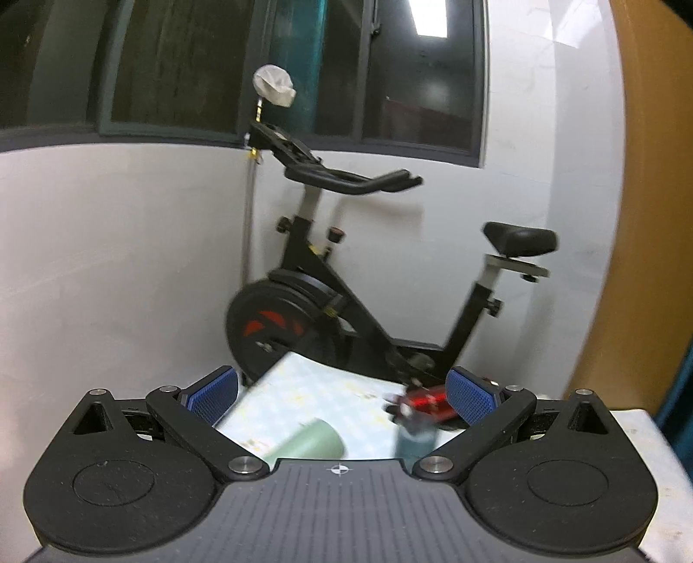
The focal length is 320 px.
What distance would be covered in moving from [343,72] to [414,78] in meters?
0.316

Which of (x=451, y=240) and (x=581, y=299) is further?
(x=451, y=240)

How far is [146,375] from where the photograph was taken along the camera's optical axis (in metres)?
0.891

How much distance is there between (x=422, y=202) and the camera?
3.747 ft

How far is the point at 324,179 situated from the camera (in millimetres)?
715

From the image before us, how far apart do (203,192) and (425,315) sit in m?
0.950

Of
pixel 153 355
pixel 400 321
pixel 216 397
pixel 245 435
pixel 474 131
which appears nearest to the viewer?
pixel 216 397

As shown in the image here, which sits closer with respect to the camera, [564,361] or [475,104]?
[564,361]

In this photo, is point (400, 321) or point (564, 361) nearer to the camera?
point (564, 361)

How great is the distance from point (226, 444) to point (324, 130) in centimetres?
142.0

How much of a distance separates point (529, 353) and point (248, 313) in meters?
1.028

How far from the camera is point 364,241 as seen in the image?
4.094 ft

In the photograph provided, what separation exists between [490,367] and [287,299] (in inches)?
34.59

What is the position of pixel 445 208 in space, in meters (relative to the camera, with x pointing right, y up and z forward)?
(0.378, 0.299, 1.121)

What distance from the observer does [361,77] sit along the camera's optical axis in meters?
1.139

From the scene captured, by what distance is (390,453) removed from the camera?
46.2 centimetres

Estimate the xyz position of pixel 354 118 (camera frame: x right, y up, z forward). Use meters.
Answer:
(0.051, 0.716, 1.215)

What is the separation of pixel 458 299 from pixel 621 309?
2.378ft

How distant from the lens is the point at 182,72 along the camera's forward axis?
0.951 metres

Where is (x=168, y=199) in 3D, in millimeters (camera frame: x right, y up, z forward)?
(-542, 284, 877)

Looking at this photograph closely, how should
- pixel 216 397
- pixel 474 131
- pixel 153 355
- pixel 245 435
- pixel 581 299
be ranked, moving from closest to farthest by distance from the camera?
pixel 216 397 → pixel 245 435 → pixel 581 299 → pixel 153 355 → pixel 474 131

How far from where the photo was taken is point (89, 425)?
0.068 metres

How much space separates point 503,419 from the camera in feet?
0.251
